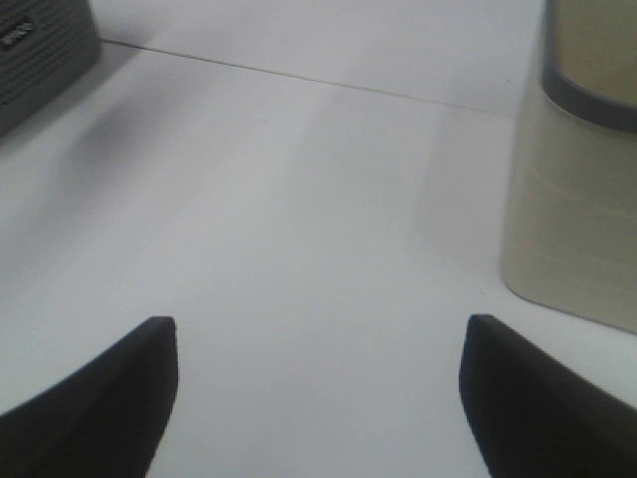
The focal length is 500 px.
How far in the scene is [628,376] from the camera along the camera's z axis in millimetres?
326

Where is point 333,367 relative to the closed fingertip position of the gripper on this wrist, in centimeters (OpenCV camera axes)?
(1.0, 6.5, 20.8)

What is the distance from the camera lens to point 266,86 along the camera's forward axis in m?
0.563

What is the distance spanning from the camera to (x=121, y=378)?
8.9 cm

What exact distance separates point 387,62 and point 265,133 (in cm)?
19.8

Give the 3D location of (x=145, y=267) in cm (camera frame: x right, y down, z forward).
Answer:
(-13.3, 3.5, 38.4)

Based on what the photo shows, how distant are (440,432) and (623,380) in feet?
0.422

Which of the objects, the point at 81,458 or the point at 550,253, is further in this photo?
the point at 550,253

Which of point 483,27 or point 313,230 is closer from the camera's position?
point 313,230

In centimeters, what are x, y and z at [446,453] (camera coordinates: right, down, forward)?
(7.4, 13.4, 29.2)

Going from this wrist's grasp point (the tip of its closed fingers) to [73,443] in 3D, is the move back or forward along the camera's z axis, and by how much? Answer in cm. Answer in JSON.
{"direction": "back", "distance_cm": 4.9}

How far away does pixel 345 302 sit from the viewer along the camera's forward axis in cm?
36.3

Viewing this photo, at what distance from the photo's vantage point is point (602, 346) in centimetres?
34.1

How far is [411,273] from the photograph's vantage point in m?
0.382

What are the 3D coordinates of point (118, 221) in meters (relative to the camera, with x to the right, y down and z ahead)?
(-0.166, 0.000, 0.417)

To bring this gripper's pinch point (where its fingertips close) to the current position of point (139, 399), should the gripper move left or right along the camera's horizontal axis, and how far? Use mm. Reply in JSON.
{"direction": "left", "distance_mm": 35}

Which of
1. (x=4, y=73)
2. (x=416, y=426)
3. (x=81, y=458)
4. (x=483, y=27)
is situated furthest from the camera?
(x=483, y=27)

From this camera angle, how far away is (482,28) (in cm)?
66.0

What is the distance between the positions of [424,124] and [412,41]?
178 millimetres

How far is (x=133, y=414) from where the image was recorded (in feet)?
0.310

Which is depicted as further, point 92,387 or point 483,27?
point 483,27

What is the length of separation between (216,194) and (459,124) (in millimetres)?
256

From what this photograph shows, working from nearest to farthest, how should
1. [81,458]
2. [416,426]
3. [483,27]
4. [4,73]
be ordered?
[81,458] → [416,426] → [4,73] → [483,27]

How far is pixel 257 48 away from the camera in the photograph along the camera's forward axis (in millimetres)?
621

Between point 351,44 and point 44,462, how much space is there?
2.053 ft

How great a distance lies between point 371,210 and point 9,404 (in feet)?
0.955

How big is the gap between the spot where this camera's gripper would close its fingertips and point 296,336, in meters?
0.229
